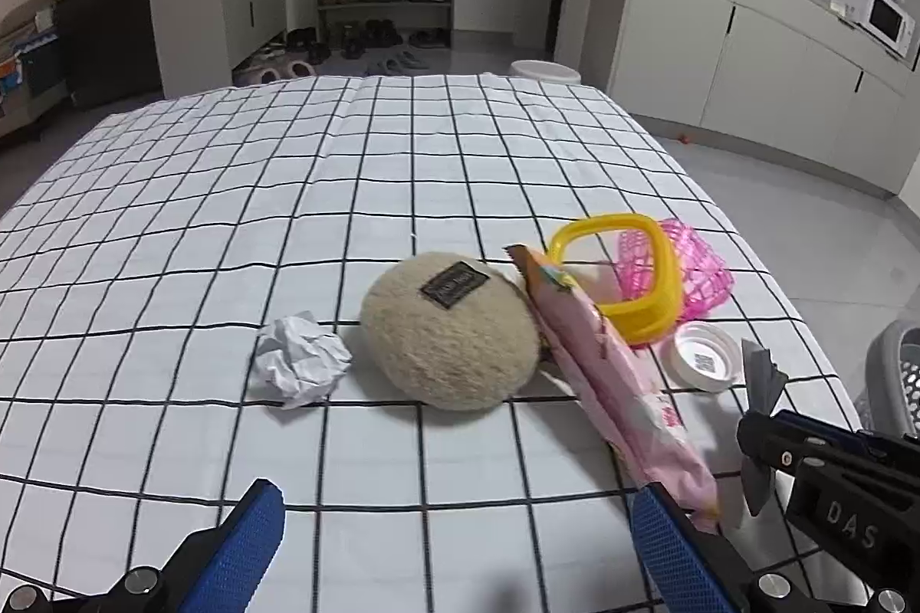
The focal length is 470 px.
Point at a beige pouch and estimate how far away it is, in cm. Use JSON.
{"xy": [448, 343], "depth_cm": 17.2}
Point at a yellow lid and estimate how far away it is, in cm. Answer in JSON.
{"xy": [635, 274], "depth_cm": 23.9}
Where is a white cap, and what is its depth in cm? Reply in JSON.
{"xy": [708, 356], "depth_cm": 22.4}
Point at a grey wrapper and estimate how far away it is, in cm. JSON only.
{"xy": [762, 374], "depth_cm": 17.5}
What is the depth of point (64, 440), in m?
0.163
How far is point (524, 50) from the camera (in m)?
2.420
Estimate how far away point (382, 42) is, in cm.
226.6
